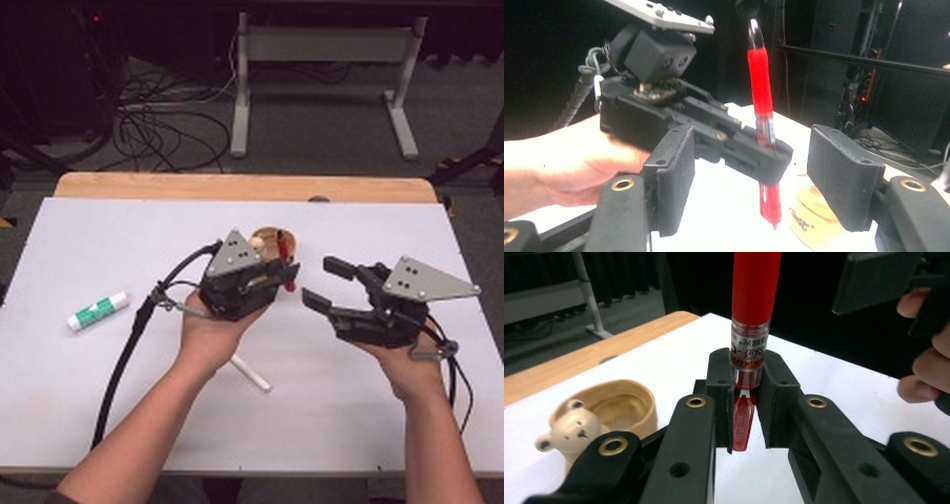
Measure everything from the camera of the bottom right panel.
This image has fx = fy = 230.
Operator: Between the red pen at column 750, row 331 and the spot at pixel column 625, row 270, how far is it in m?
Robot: 2.481
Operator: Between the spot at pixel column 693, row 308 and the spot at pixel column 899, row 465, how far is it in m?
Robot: 1.444
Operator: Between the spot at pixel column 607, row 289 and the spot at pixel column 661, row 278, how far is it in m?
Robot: 1.011
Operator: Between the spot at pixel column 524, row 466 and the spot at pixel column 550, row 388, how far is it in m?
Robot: 0.122
